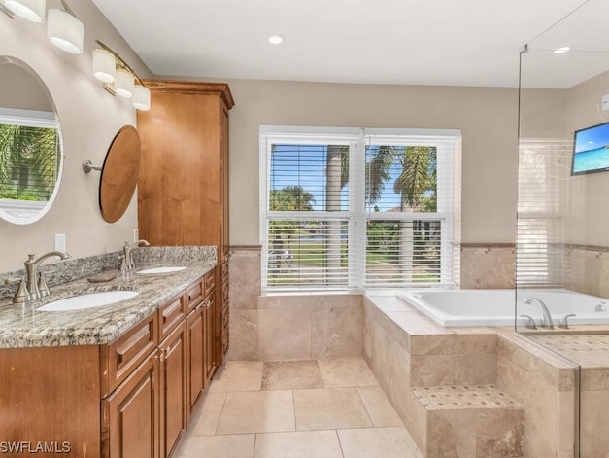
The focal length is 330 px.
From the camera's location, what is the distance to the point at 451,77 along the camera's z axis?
293 cm

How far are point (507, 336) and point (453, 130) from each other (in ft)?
6.45

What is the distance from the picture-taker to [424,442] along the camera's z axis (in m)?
1.75

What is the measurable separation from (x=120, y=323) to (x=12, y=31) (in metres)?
1.34

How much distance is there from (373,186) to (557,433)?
84.2 inches

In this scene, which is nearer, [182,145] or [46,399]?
[46,399]

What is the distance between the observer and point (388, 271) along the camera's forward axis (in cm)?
314

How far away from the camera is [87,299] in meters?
1.52

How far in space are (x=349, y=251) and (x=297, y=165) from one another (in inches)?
37.1

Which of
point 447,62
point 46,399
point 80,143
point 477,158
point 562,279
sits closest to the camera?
point 46,399

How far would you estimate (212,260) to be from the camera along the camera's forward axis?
257 centimetres

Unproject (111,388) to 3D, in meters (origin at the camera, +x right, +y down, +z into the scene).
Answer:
(-0.61, 0.50, 1.04)

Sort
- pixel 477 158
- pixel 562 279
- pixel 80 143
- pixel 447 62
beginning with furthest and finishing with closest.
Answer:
pixel 477 158
pixel 447 62
pixel 562 279
pixel 80 143

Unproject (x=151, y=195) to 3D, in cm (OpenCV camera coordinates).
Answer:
(-120, -26, 257)

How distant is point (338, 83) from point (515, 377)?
104 inches

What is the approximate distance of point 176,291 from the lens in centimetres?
163

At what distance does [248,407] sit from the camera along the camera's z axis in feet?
7.38

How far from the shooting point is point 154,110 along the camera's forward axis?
8.41ft

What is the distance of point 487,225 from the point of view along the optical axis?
3.16 m

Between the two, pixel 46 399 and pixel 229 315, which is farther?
pixel 229 315

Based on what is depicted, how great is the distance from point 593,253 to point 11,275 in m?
3.14

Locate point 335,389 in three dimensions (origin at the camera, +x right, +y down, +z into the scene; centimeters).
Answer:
(24, 121, 249)

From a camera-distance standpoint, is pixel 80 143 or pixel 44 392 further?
pixel 80 143
